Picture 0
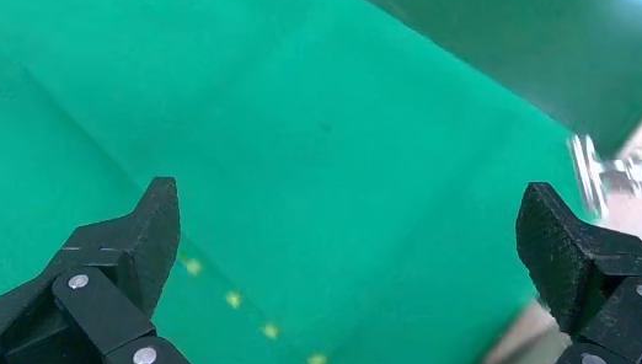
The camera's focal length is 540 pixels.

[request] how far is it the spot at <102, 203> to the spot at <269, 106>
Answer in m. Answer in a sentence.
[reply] Measured point to point, the spot at <102, 203> and the spot at <269, 106> are 0.224 metres apart.
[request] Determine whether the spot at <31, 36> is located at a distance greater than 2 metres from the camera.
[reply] No
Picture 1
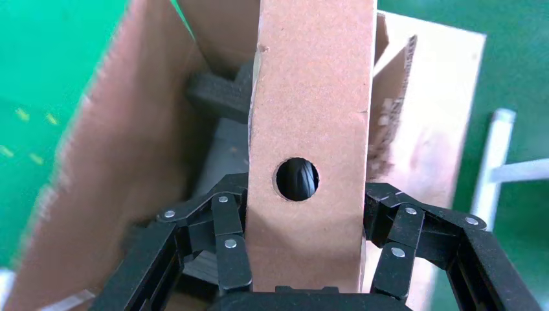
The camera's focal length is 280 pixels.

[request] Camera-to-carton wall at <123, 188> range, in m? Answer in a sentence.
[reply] The camera sees the carton wall at <123, 188> at a depth of 0.381 metres.
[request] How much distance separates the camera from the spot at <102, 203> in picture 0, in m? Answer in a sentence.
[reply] Relative to the camera, the spot at <102, 203> in picture 0 sits at a depth of 0.619 metres.
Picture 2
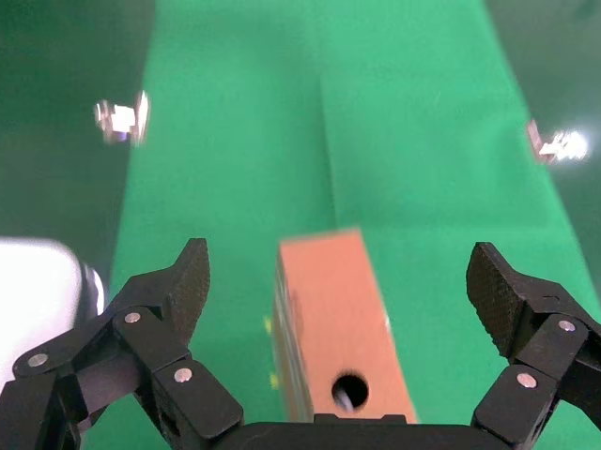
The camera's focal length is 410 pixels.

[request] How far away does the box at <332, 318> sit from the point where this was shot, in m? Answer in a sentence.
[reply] The distance between the lens and the box at <332, 318> is 0.221 metres.
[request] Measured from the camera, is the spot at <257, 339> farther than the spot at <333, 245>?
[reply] Yes
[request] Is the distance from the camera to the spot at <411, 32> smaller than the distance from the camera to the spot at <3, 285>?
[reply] No
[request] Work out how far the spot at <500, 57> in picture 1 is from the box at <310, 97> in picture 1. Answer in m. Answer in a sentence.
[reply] The segment joining the spot at <500, 57> in picture 1 and the box at <310, 97> in picture 1 has a length of 0.687 metres.
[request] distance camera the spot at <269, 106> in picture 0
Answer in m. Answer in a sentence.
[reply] The image puts the spot at <269, 106> in picture 0 at a depth of 0.615 metres.
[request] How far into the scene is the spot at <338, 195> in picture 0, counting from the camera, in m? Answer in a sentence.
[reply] Looking through the camera, the spot at <338, 195> in picture 0 is about 0.558 metres away.
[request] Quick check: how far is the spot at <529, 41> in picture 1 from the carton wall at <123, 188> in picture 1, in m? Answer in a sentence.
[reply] From the spot at <529, 41> in picture 1 to the carton wall at <123, 188> in picture 1 it is 0.827 metres.
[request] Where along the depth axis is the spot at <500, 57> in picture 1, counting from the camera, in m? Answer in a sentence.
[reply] The scene depth at the spot at <500, 57> in picture 1 is 0.593 metres.
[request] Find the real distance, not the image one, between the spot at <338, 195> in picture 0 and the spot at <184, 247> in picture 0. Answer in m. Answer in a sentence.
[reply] The distance separating the spot at <338, 195> in picture 0 and the spot at <184, 247> in picture 0 is roughly 0.174 metres.
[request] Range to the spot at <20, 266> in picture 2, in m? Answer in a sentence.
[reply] The image puts the spot at <20, 266> in picture 2 at a depth of 0.519 metres.
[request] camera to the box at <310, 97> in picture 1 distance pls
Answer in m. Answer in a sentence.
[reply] The box at <310, 97> in picture 1 has a depth from the camera of 0.119 metres.
